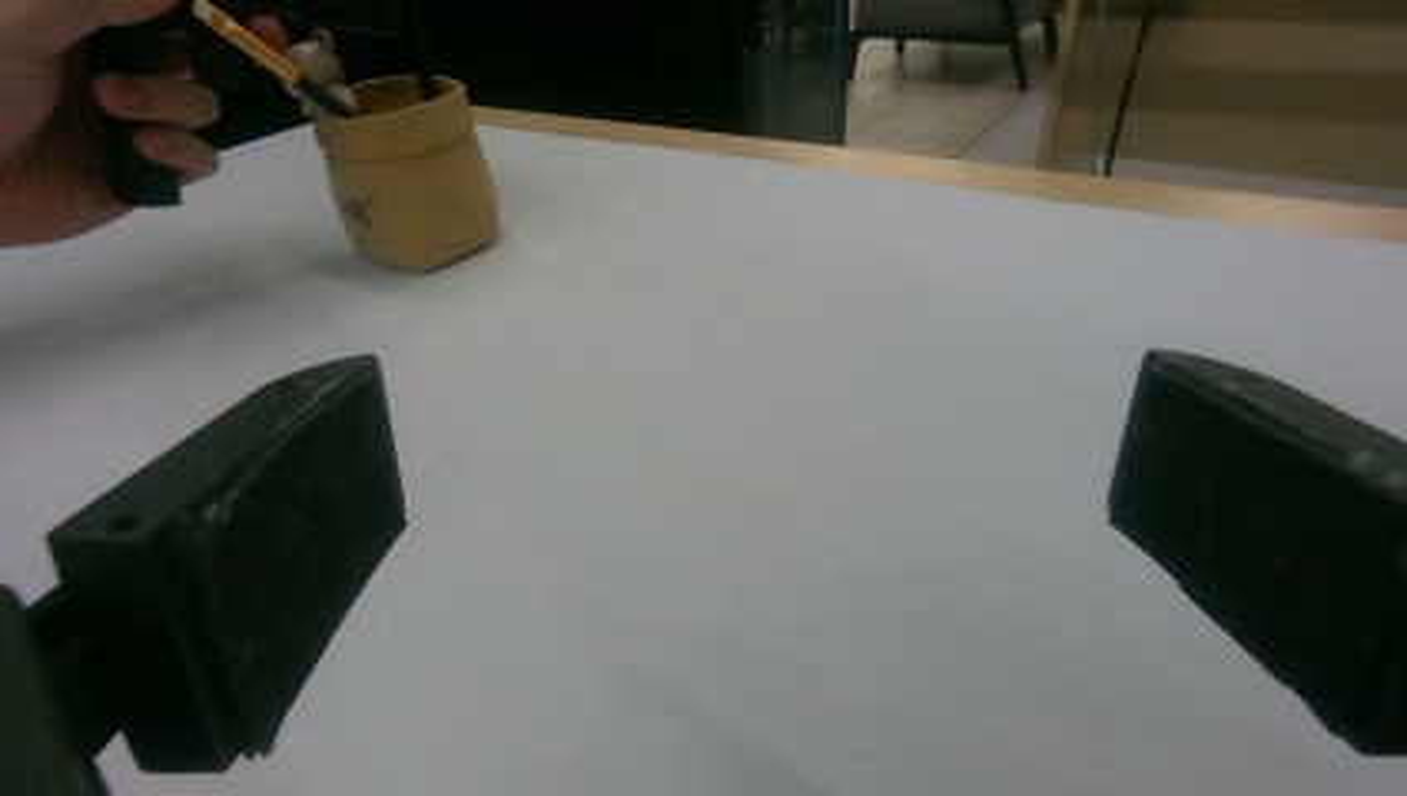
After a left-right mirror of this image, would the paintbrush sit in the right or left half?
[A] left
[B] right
[B]
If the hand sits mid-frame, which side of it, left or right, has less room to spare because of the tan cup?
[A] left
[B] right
[A]
